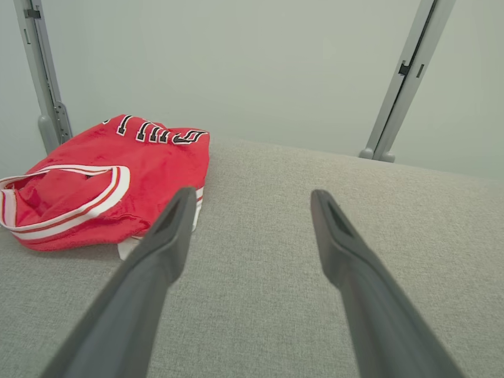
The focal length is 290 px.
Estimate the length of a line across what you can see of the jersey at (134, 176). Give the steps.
Actual size ≈ 25.2 cm
Endpoints: (20, 242), (209, 134)
Size in the image = √((209 − 20)² + (242 − 134)²) = 218 px
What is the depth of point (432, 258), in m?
0.322
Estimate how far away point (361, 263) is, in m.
0.074
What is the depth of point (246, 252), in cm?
30.3
